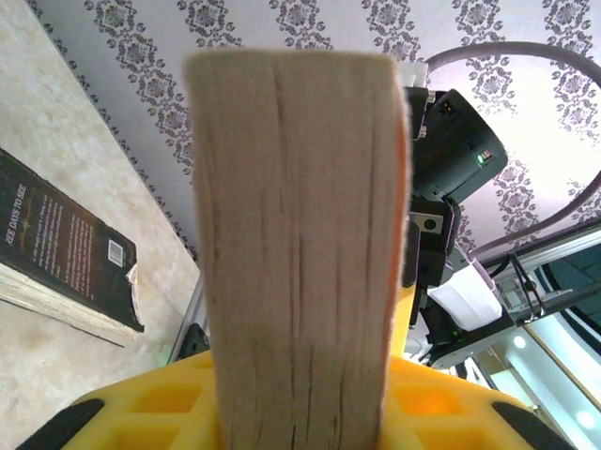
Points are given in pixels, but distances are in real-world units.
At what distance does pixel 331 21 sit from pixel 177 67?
0.874ft

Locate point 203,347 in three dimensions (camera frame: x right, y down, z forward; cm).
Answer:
(-13.4, 17.5, 54.1)

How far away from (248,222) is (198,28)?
0.649 m

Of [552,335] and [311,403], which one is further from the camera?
[552,335]

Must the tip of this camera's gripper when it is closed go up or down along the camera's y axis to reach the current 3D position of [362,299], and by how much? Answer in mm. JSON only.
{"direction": "up", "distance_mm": 24}

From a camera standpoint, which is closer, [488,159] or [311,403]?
[311,403]

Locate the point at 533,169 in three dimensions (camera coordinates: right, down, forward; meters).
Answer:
(0.466, -0.115, 0.711)

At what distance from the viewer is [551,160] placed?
704 mm

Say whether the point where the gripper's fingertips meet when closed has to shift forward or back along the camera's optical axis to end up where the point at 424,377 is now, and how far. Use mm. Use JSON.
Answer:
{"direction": "back", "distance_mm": 21}

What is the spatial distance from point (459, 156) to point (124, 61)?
1.923 ft

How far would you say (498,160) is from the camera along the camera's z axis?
9.95 inches

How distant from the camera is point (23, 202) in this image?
1.129 feet

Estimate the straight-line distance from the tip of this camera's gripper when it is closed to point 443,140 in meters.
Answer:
0.199

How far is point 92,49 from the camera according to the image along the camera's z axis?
1.973 ft

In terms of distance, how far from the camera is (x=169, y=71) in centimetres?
62.0

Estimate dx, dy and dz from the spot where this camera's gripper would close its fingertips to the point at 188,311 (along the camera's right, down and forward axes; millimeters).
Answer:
(-167, 97, 484)

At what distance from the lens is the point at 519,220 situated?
756 mm

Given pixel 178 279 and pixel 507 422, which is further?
pixel 178 279

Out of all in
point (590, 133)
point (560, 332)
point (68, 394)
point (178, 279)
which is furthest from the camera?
point (560, 332)

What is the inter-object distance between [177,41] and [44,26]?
0.211 meters

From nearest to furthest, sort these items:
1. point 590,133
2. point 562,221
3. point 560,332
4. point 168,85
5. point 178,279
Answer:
point 178,279, point 168,85, point 590,133, point 562,221, point 560,332

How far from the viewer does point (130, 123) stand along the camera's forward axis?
652mm

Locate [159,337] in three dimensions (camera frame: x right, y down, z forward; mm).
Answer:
(-176, 143, 479)

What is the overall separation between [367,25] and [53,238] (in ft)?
1.798

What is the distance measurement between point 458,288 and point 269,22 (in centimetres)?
49.5

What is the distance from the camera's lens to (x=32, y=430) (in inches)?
11.03

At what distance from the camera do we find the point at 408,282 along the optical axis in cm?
19.3
